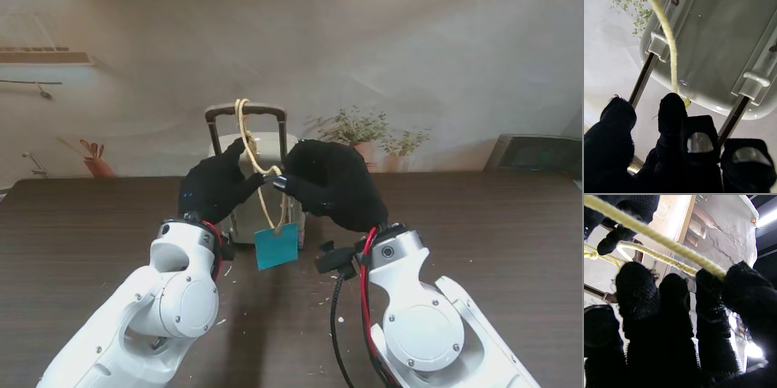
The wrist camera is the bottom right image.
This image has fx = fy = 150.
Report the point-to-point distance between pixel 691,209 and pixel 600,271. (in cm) 54.9
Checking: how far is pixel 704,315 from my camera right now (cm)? 11.4
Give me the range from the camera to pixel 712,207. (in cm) 81.8
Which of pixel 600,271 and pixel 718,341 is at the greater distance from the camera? pixel 600,271
